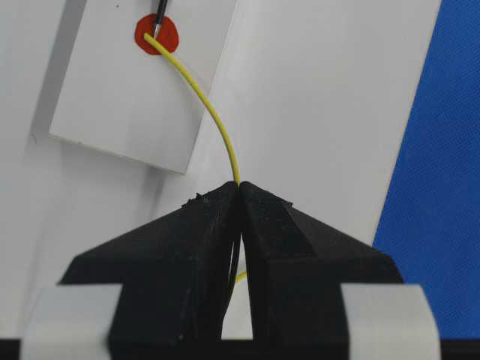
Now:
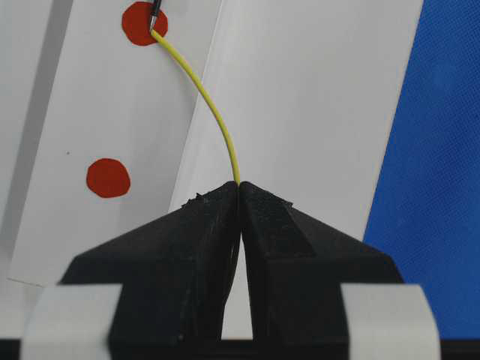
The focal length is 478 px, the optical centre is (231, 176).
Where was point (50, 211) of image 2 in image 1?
[96, 66]
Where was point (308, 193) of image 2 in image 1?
[352, 77]
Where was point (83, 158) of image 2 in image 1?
[132, 13]
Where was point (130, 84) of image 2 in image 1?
out of view
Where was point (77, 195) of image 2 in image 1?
[124, 51]
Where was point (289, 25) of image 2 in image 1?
out of view
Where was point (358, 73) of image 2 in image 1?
out of view
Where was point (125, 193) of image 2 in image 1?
[173, 51]
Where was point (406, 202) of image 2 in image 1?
[448, 98]
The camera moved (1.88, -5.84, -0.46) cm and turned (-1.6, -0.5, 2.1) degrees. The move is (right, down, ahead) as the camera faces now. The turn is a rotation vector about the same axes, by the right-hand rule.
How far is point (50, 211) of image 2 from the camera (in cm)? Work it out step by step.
Match in image 1: (96, 66)
Lens distortion: small
Corrected for the turn = (96, 66) rotated by (1.6, 0.5, -2.1) degrees = (95, 57)
Parallax in y = 57 − 211 = -154 px
Pixels from centre = 57 − 176 = -119 px
Depth = (focal length × move down − pixels from centre × move ahead) ÷ parallax = (478 × (-5.84) − (-119) × (-0.46)) ÷ (-154) = (-2791.52 − 54.74) ÷ (-154) = -2846.26 ÷ (-154) = 18.5 cm
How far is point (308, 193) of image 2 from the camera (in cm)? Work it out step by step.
Match in image 1: (352, 77)
Lens distortion: small
Corrected for the turn = (352, 77) rotated by (1.6, 0.5, -2.1) degrees = (353, 58)
Parallax in y = 58 − 193 = -135 px
Pixels from centre = 58 − 176 = -118 px
Depth = (focal length × move down − pixels from centre × move ahead) ÷ parallax = (478 × (-5.84) − (-118) × (-0.46)) ÷ (-135) = (-2791.52 − 54.28) ÷ (-135) = -2845.8 ÷ (-135) = 21.1 cm
